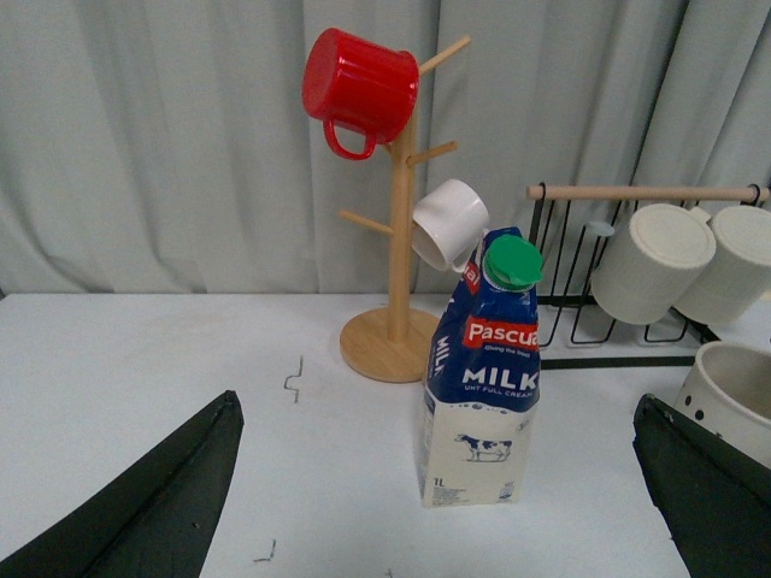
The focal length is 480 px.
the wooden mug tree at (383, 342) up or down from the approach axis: Down
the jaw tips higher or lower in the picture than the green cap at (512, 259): Lower
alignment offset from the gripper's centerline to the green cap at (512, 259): 0.061 m right, 0.046 m down
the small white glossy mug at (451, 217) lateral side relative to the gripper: Right
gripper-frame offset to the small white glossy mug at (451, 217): 0.055 m right, 0.096 m down, 0.362 m forward
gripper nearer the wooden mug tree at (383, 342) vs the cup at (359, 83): The cup
